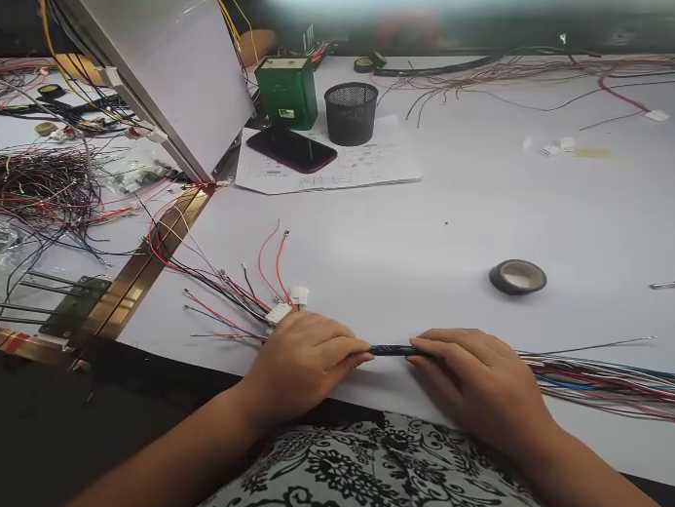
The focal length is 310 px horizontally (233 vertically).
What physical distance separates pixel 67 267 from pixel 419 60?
2.774 feet

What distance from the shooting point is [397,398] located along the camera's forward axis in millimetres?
343

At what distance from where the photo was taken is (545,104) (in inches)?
21.84

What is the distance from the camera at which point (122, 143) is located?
0.529 metres

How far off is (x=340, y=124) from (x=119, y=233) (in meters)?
0.438

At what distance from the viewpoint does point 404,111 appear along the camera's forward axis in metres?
0.567

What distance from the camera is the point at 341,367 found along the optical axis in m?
0.299

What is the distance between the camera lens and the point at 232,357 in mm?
360

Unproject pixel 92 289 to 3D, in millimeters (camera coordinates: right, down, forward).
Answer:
(-343, 68, 403)

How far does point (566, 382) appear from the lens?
0.347 m

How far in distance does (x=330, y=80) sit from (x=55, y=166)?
60.3cm

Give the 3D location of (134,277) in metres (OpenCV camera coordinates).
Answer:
(-0.289, 0.045, 0.413)

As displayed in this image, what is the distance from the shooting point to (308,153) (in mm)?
629

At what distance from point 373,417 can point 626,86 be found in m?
0.808

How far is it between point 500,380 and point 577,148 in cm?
48.3

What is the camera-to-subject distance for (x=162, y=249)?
42.7 cm

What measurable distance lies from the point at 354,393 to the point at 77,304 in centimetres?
38.4

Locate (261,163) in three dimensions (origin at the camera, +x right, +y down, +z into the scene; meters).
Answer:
(-0.134, -0.209, 0.505)
